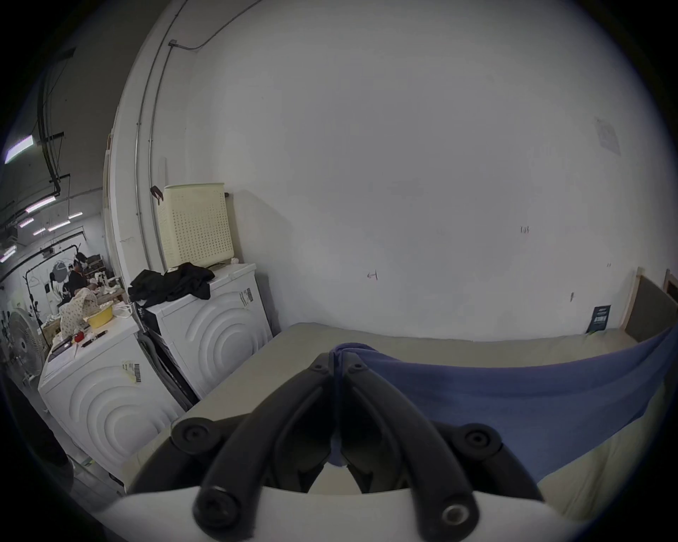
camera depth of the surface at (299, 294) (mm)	1073
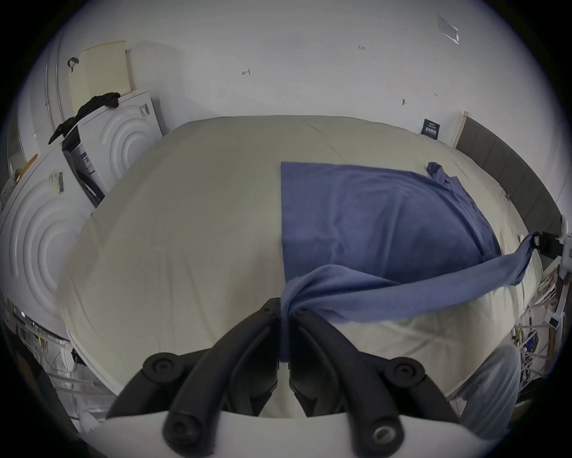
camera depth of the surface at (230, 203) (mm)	313
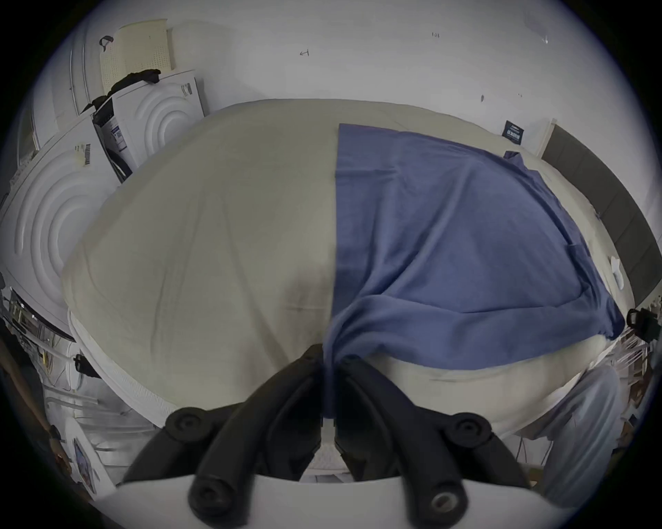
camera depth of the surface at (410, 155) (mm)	288
